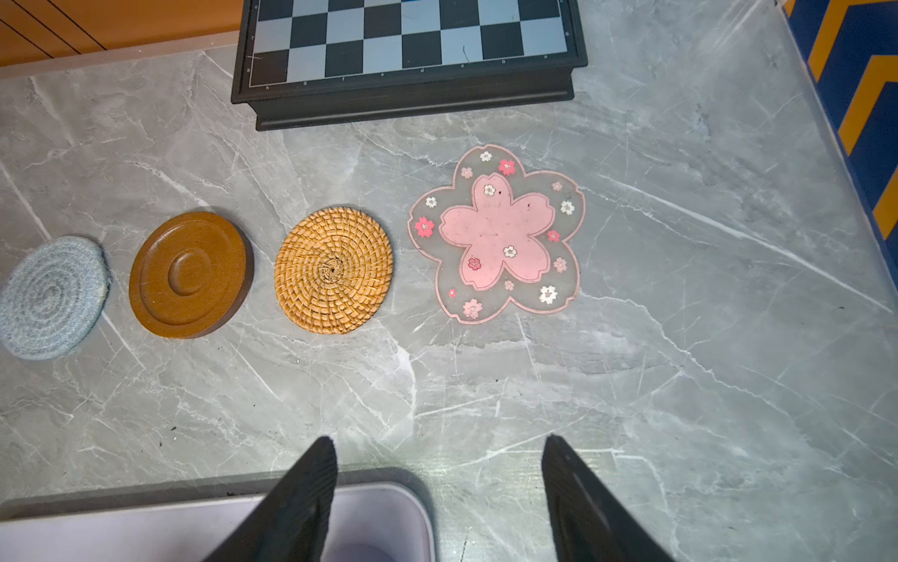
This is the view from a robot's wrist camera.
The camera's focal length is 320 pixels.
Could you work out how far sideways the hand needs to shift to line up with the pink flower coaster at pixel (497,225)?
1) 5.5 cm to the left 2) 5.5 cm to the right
2
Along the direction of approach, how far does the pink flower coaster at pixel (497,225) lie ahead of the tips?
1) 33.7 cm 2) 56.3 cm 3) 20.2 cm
3
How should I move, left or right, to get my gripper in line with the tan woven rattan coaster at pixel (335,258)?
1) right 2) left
2
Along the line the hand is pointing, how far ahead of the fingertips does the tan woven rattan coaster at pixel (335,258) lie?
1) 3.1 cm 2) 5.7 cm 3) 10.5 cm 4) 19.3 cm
4
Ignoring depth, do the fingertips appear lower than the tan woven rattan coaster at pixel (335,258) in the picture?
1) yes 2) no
1
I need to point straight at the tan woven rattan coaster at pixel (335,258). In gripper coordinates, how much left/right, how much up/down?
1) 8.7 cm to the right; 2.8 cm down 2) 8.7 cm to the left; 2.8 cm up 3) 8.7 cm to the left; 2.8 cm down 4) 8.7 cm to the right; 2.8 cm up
3
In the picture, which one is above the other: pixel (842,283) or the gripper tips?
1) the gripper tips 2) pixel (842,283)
2
